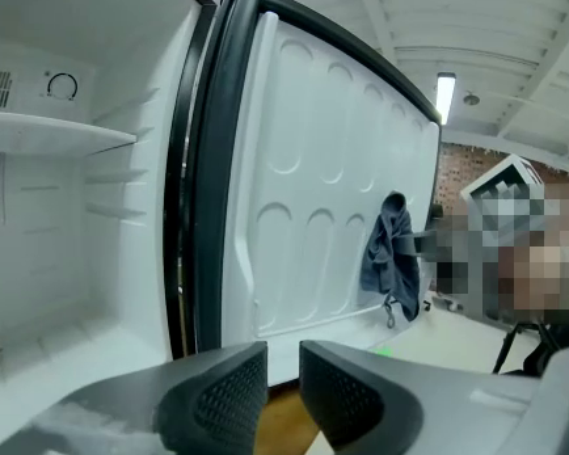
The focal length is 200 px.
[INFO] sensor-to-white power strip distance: white power strip not found
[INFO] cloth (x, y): (391, 256)
